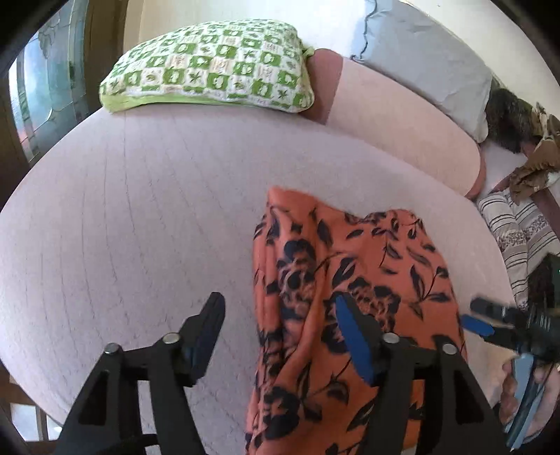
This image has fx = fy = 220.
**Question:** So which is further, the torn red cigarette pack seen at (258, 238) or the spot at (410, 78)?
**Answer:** I don't see the torn red cigarette pack anywhere in the frame.

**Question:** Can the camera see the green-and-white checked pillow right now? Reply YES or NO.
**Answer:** YES

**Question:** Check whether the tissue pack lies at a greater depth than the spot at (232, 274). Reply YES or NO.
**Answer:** I can't answer that: there isn't a tissue pack in the photo.

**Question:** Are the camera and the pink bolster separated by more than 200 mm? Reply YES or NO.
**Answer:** YES

